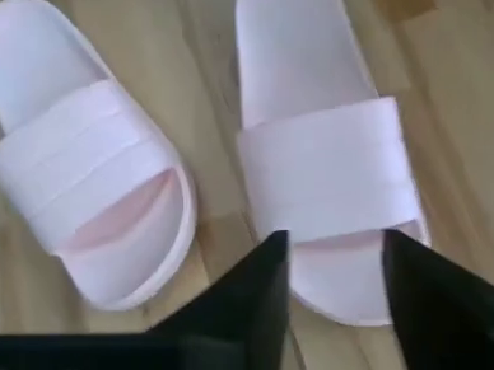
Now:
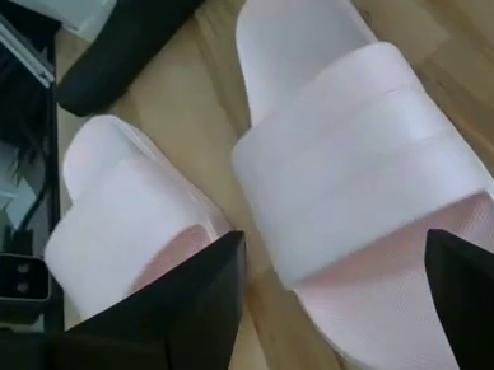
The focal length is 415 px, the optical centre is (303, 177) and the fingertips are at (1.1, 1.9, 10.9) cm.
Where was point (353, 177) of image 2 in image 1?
[347, 191]
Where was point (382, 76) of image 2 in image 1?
[384, 128]
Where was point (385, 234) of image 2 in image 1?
[356, 231]
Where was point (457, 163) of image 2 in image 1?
[409, 200]
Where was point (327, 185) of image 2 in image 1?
[327, 189]
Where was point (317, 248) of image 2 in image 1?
[307, 230]
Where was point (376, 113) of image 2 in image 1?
[372, 155]
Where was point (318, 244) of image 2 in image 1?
[311, 225]
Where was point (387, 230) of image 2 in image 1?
[359, 230]
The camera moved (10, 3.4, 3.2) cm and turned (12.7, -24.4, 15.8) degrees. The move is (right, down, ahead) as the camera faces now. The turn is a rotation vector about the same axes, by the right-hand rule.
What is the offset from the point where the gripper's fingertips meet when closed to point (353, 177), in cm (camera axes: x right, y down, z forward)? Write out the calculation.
Same point in image 1: (347, 191)
Lens distortion: small
Without the rotation = (347, 191) rotated by (-12.7, 24.4, -15.8) degrees = (567, 252)
Shift in x = 567 − 353 = 214 px
Pixels from centre = 567 − 303 = 264 px
Depth = (focal length × move right − pixels from centre × move ahead) ÷ shift = (415 × 10 − 264 × 3.2) ÷ 214 = (4150 − 844.8) ÷ 214 = 3305.2 ÷ 214 = 15.4 cm
Right of the camera = (x − centre x) × depth ÷ focal length = (353 − 303) × 15.4 ÷ 415 = 1.9 cm
Down from the camera = (y − centre y) × depth ÷ focal length = (177 − 177) × 15.4 ÷ 415 = 0.0 cm
From the fingertips = (right, down, depth) − fingertips = (1.9, 0.0, 15.4) − (1.1, 1.9, 10.9) = (0.8, -1.9, 4.5) cm
If I closed now, would that point be between the fingertips? no
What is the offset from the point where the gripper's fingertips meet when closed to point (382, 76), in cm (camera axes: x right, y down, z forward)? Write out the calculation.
Same point in image 1: (384, 128)
Lens distortion: small
Without the rotation = (384, 128) rotated by (-12.7, 24.4, -15.8) degrees = (587, 168)
Shift in x = 587 − 382 = 205 px
Pixels from centre = 587 − 303 = 284 px
Depth = (focal length × move right − pixels from centre × move ahead) ÷ shift = (415 × 10 − 284 × 3.2) ÷ 205 = (4150 − 908.8) ÷ 205 = 3241.2 ÷ 205 = 15.8 cm
Right of the camera = (x − centre x) × depth ÷ focal length = (382 − 303) × 15.8 ÷ 415 = 3.0 cm
Down from the camera = (y − centre y) × depth ÷ focal length = (76 − 177) × 15.8 ÷ 415 = -3.8 cm
From the fingertips = (right, down, depth) − fingertips = (3.0, -3.8, 15.8) − (1.1, 1.9, 10.9) = (1.9, -5.7, 4.9) cm
If I closed now, would that point be between the fingertips? no
